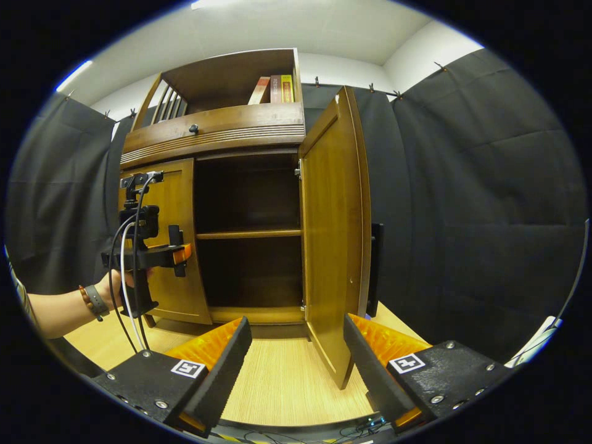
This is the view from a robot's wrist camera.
For this image, is pixel x=417, y=304 less than 480 millimeters away from the camera? No
Work out how far the small knob located at x=193, y=129 is from the camera's viewpoint. 415 millimeters
Give me the range from the camera to pixel x=208, y=359. 77 millimeters
From the camera's point of view, which is nearer: pixel x=298, y=134 or pixel x=250, y=279? Pixel x=298, y=134
Could you check if pixel x=171, y=303 is closer to the camera than 790 millimeters? Yes
